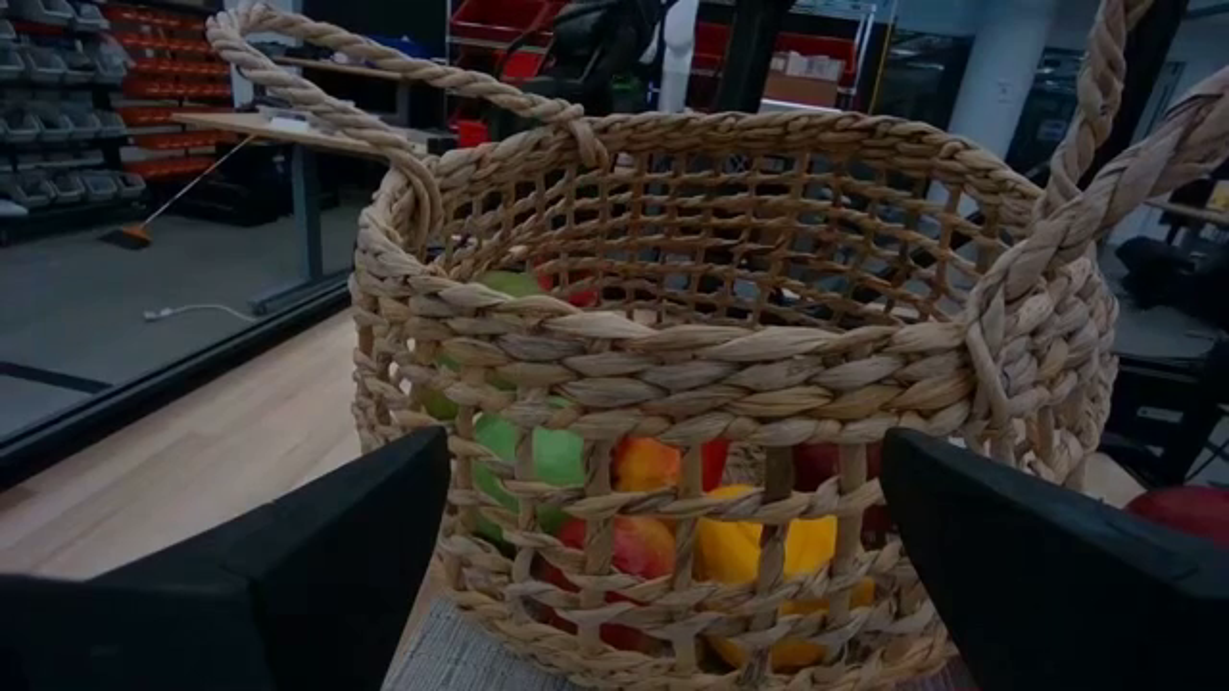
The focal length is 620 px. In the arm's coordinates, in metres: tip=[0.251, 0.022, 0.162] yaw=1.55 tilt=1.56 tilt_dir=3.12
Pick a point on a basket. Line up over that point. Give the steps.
Basket: pixel (711, 384)
Where the gripper would land: below the picture
Error right in the picture ≈ 0.011 m
Error up in the picture ≈ 0.035 m
Picture right, in the arm's axes = (cos(yaw), sin(yaw)) = (cos(1.55), sin(1.55)) = (0.021, 1.000)
Picture up, in the arm's axes = (-sin(yaw), cos(yaw)) = (-1.000, 0.021)
Move = error right × picture right + error up × picture up = 0.011 × (0.021, 1.000) + 0.035 × (-1.000, 0.021) = (-0.035, 0.012) m
Target = tip + move = (0.251, 0.022) + (-0.035, 0.012) = (0.216, 0.034) m
Distance to move = √((-0.035)² + 0.012²) = 0.037 m
Lined up before moving (within 0.02 m)? 0.037 ≥ 0.02, so no
